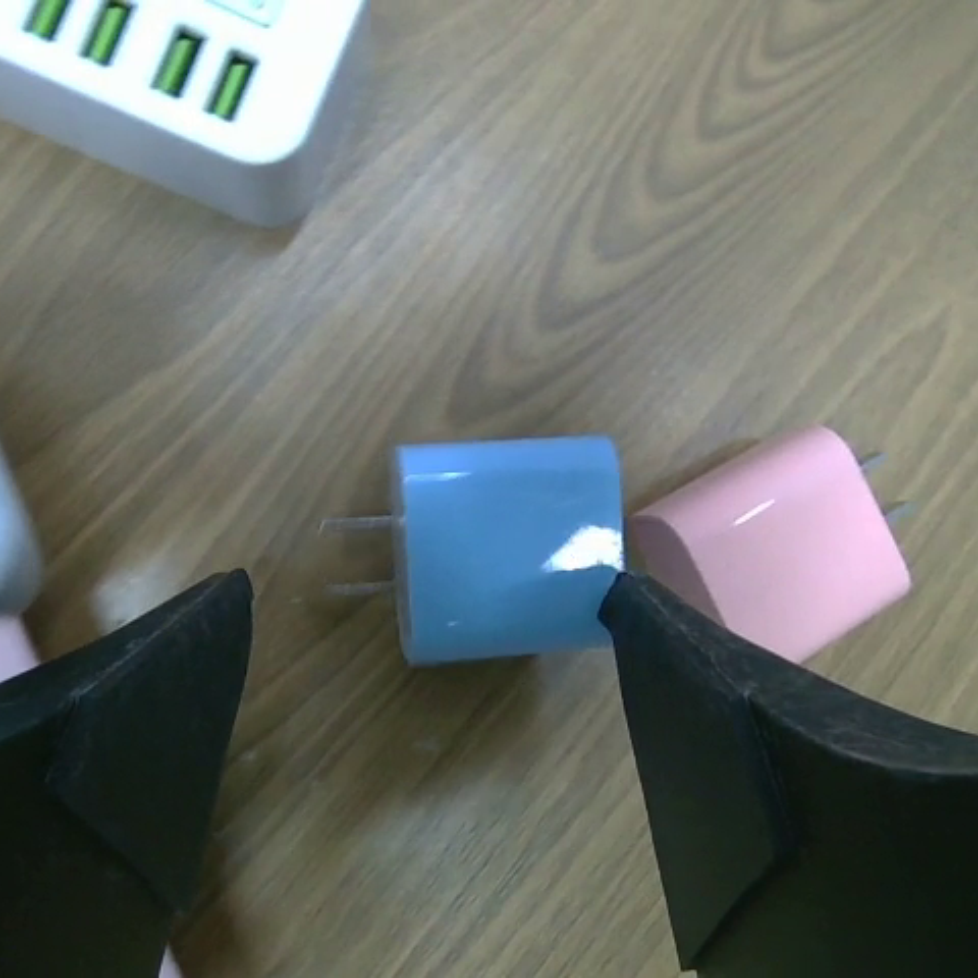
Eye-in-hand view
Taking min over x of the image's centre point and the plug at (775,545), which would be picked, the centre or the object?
the centre
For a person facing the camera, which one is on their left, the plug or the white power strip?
the plug
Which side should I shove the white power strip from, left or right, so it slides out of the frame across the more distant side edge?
left
